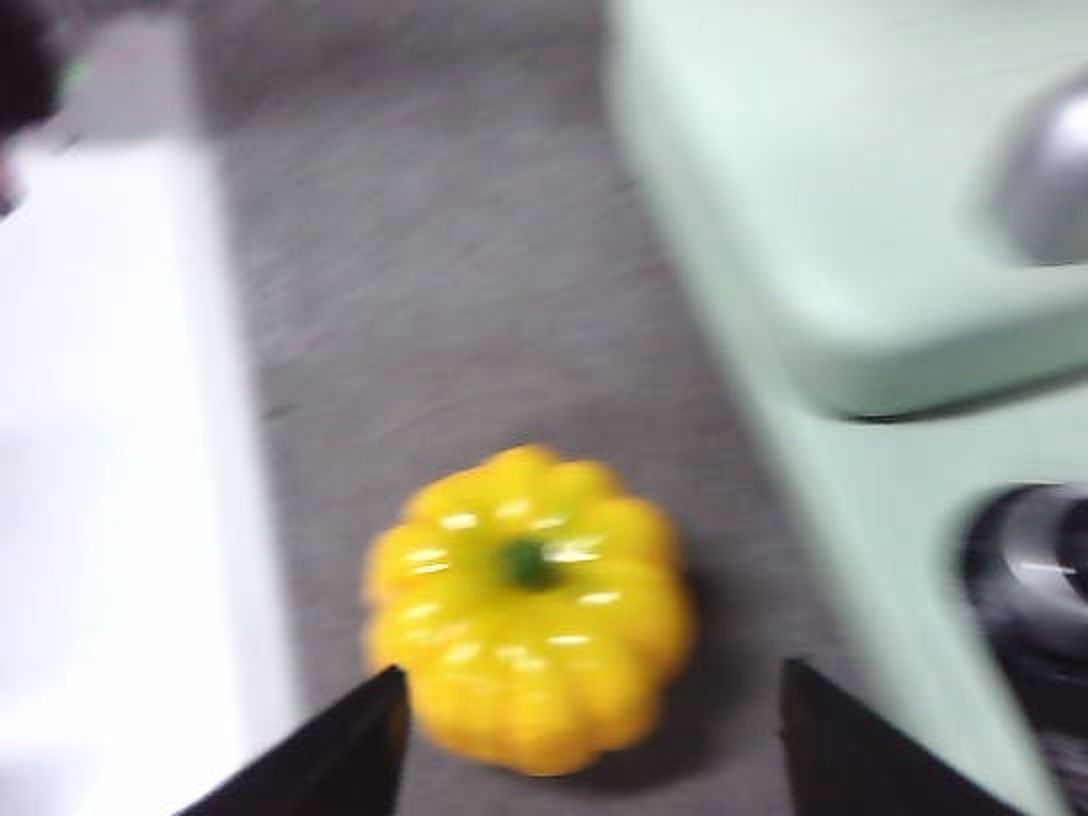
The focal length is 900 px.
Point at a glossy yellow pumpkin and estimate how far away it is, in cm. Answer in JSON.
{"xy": [525, 591], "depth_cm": 21.6}
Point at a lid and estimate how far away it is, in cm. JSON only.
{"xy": [917, 179], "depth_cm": 21.6}
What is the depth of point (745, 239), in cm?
22.1
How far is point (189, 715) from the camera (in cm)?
25.4
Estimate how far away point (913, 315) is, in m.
0.202
